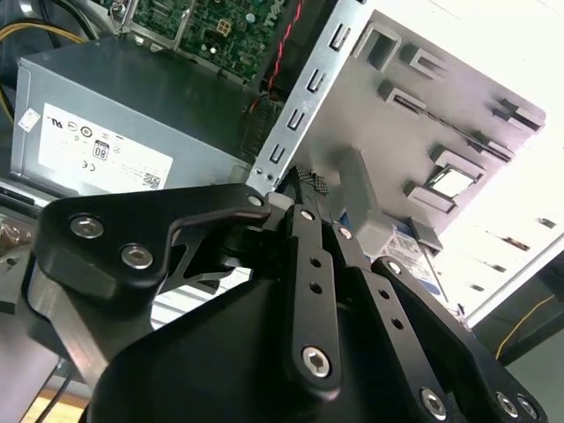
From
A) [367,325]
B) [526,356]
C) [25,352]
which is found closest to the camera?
[367,325]

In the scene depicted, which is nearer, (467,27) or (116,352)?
(116,352)

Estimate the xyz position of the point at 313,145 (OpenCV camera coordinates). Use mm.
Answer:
(34, -67, 367)

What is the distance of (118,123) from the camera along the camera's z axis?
0.204 m

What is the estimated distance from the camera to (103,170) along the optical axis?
0.221 metres

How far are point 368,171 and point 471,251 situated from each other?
0.186m

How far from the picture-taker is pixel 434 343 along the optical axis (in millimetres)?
97

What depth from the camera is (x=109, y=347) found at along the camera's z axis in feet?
0.208

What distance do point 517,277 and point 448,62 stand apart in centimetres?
31.1

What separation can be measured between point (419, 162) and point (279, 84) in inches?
9.23

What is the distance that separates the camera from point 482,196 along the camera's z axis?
1.305 feet

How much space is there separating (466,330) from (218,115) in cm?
20.6

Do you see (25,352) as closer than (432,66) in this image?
No

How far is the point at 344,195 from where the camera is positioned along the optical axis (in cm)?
31.9

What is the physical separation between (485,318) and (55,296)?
6.392 ft

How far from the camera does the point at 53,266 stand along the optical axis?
0.222 ft

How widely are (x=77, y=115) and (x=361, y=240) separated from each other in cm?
20.0

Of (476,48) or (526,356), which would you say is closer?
(476,48)

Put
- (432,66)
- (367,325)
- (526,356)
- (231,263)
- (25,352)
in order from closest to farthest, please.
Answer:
(367,325) → (231,263) → (432,66) → (25,352) → (526,356)

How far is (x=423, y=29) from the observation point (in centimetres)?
30.9

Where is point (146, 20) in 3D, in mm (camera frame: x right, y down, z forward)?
(-115, -163, 297)

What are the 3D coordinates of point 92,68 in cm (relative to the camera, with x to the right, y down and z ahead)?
(-11.7, -8.8, 21.6)

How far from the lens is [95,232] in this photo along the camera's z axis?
0.238 ft
